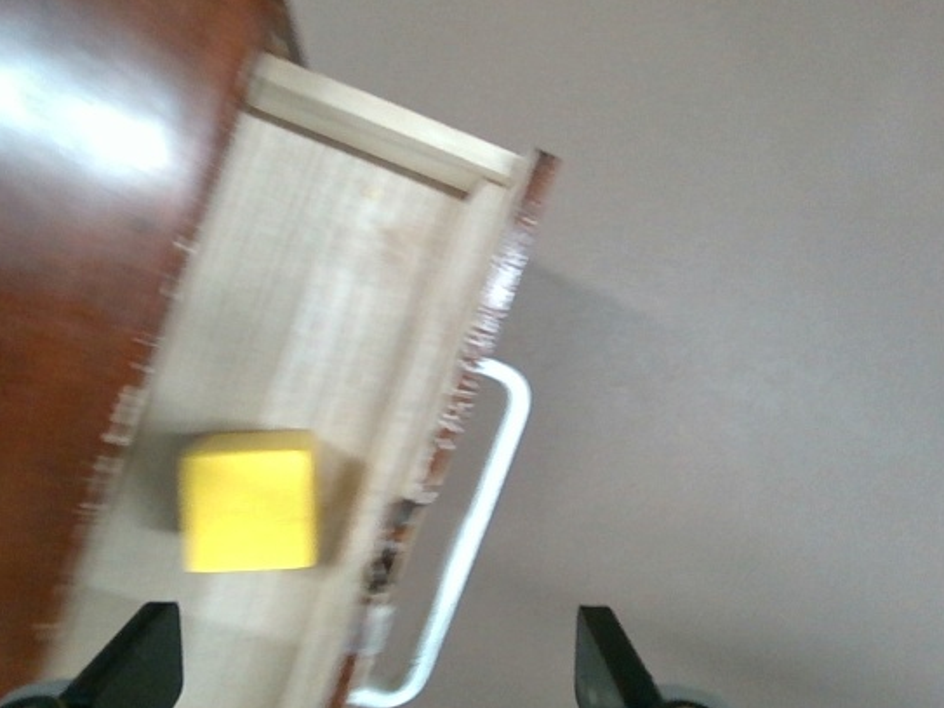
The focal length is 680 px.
If a cord tied at the lens exactly reached the handle, would it be too short for the block at x=247, y=482?
=> No.
Setting something down next to the block at x=247, y=482 but not between the block at x=247, y=482 and the handle, which side of the block at x=247, y=482 should it go, right or left?
=> Left.
In a swap of the handle and the block at x=247, y=482, is the block at x=247, y=482's trip across the image toward the right or left?
=> Right.
